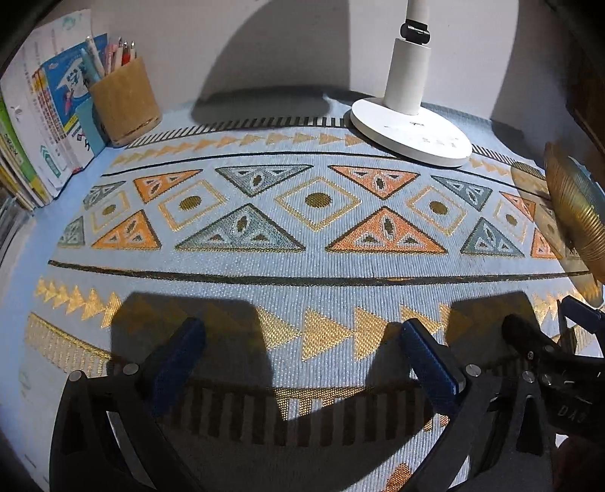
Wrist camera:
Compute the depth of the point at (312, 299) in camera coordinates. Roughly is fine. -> 5 inches
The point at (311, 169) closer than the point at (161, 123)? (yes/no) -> yes
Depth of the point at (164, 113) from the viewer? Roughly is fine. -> 11 inches
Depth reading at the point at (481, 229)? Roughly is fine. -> 6 inches
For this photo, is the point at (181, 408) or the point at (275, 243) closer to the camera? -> the point at (181, 408)
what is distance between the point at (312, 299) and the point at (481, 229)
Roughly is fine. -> 6 inches
